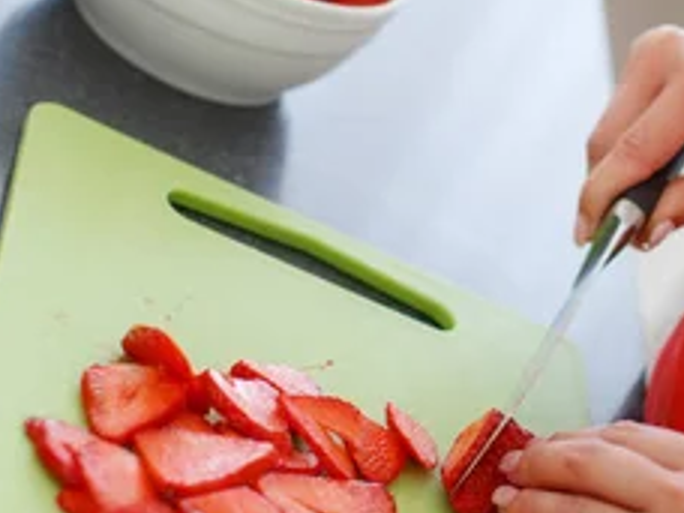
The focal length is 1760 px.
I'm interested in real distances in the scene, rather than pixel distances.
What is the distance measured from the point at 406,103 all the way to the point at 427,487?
1.61ft

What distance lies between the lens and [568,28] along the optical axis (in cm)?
166

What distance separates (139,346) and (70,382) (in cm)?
5

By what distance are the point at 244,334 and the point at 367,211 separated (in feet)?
0.81

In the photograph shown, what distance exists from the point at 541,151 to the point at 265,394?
0.58 m

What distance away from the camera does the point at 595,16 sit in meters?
1.71

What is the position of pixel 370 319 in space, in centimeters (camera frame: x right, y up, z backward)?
(2, -4, -108)

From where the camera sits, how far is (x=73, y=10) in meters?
1.22

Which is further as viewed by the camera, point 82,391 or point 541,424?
point 541,424

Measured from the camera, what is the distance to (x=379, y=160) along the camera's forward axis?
1275mm

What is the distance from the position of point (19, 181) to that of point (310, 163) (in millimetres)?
279

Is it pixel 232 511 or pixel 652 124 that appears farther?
pixel 652 124

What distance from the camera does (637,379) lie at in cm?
122

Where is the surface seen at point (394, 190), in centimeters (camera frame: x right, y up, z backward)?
(4, 5, -125)

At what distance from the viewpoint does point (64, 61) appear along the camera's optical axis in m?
1.16

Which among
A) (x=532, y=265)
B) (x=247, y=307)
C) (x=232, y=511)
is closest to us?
(x=232, y=511)

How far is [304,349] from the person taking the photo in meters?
1.00

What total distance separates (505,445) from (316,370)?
11 centimetres

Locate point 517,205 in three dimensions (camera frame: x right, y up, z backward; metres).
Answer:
(0.13, 0.04, -1.34)

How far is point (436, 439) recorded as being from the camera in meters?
1.00

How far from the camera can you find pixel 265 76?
3.87 feet

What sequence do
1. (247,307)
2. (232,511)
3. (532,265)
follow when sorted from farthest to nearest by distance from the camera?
(532,265) > (247,307) > (232,511)
